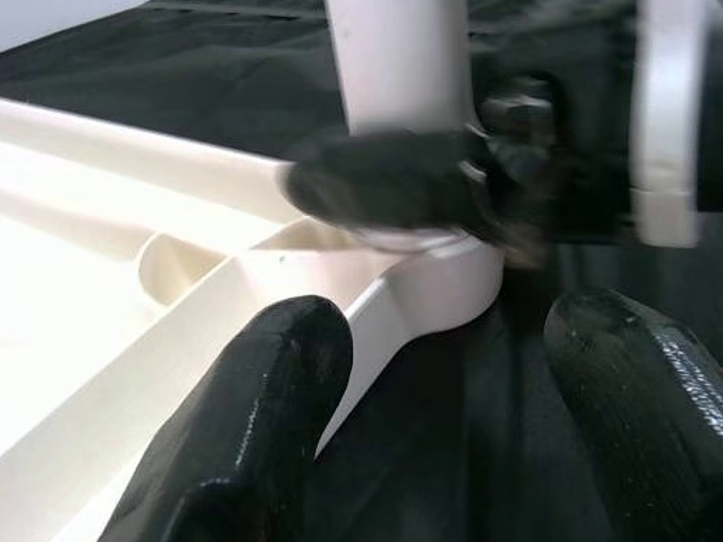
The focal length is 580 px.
the spot at column 438, row 295 distance to camera ... 0.202 m
the spot at column 396, row 397 depth ... 0.205 m
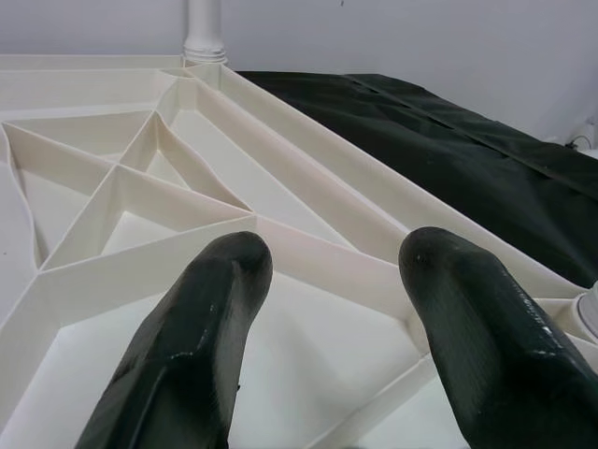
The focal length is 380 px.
the spot at column 560, row 189 distance to camera ... 0.419 m
the spot at column 342, row 292 depth ... 0.189 m
